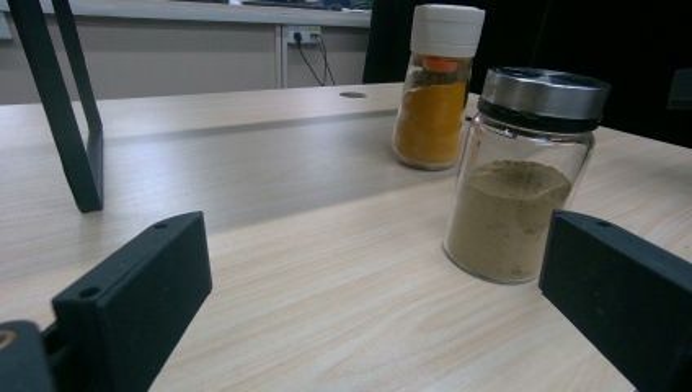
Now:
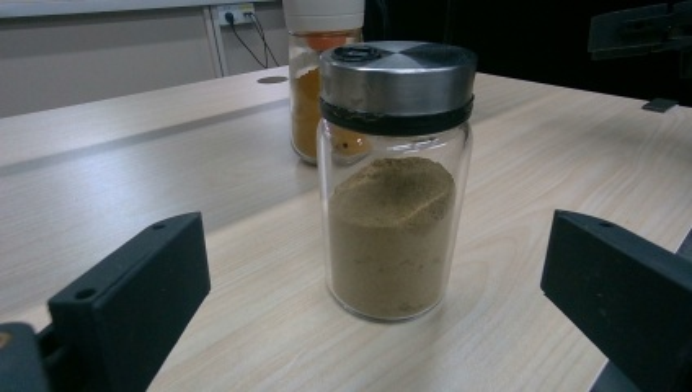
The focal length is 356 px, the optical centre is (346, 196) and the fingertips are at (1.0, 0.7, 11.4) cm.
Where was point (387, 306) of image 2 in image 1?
[503, 267]
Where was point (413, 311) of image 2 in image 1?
[521, 276]
